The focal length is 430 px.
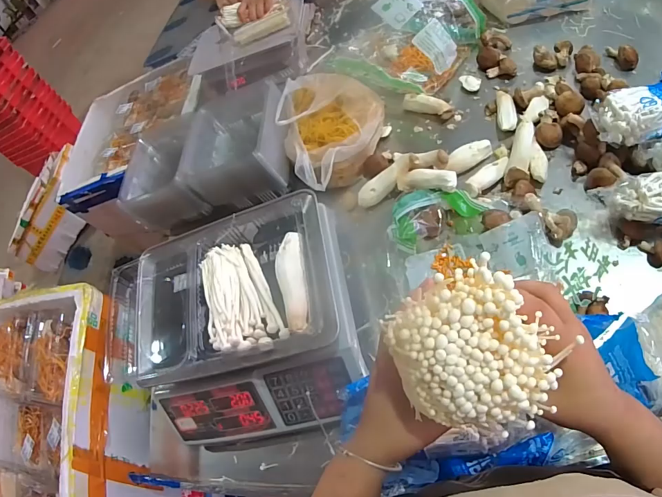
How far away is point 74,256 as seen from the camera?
86.53 inches

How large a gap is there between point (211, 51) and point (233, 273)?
68.7 cm

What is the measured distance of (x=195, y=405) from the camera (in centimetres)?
57.7

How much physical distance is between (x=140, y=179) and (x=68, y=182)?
2.170 ft

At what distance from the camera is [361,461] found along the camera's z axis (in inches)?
12.75

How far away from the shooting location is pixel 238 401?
22.10 inches

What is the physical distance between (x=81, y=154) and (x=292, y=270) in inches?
47.07

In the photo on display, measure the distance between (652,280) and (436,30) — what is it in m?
0.580

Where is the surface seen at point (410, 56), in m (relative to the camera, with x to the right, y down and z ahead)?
(0.164, -0.411, 0.834)

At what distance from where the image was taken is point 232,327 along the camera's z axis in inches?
20.15

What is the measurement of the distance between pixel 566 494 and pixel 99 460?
26.91 inches

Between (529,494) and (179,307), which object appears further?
(179,307)

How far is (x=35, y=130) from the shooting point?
8.435ft

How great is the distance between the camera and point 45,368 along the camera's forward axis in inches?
24.48

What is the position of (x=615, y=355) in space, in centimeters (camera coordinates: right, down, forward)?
(26.3, 10.2, 32.3)

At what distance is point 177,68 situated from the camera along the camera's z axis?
3.944 ft

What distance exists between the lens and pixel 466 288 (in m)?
0.243

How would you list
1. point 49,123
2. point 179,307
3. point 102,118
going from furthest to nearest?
point 49,123 > point 102,118 > point 179,307

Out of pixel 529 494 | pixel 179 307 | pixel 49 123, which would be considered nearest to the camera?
pixel 529 494

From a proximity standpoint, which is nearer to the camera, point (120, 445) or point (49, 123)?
point (120, 445)

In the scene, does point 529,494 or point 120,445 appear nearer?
point 529,494

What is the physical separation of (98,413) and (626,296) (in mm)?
847

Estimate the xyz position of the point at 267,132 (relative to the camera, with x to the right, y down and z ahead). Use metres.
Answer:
(-0.108, -0.191, 0.686)
